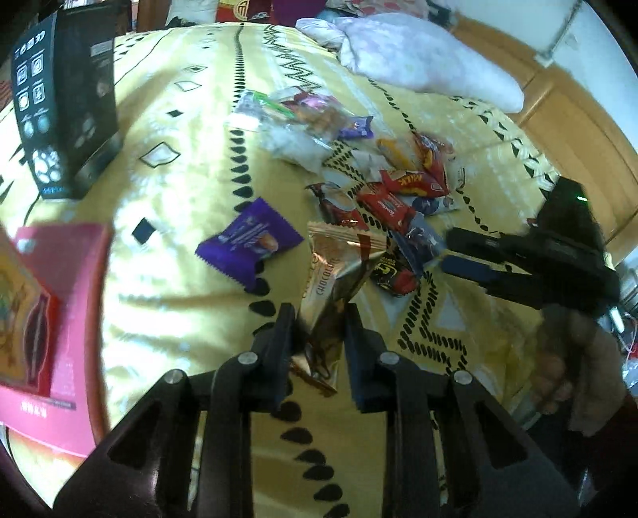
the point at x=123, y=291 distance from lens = 14 centimetres.
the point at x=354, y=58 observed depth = 51 centimetres.
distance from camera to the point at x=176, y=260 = 16 centimetres.
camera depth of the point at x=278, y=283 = 18 centimetres.
